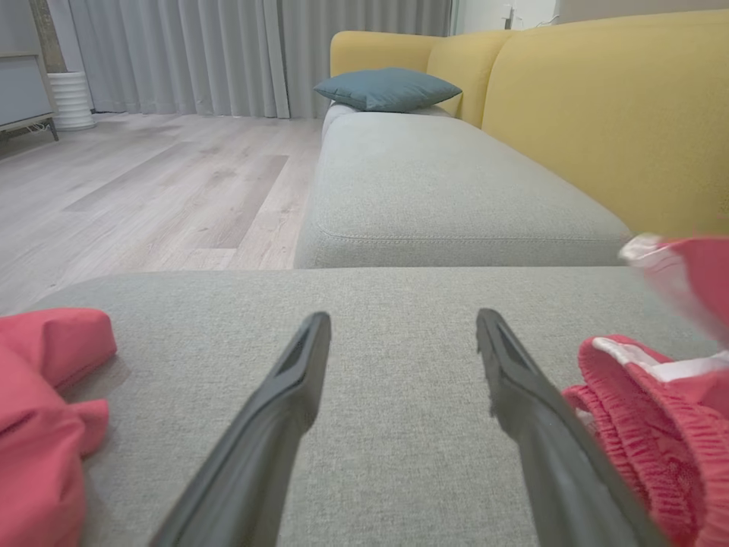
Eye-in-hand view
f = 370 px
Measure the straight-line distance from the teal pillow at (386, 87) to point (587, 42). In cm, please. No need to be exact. 84
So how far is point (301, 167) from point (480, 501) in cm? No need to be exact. 206
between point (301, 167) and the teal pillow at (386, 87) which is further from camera point (301, 167)
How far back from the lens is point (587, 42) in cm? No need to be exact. 82
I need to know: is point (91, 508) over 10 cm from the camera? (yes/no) yes
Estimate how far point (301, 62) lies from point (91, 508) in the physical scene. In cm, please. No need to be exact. 367
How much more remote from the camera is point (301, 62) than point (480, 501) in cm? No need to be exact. 312
